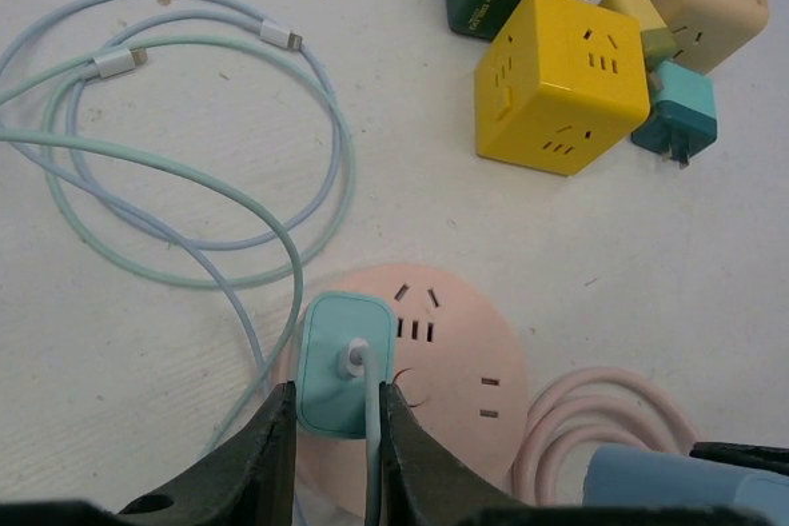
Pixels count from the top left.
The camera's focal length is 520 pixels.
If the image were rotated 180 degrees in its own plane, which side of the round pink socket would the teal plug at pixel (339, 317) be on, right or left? right
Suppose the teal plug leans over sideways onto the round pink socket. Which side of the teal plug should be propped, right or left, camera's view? right
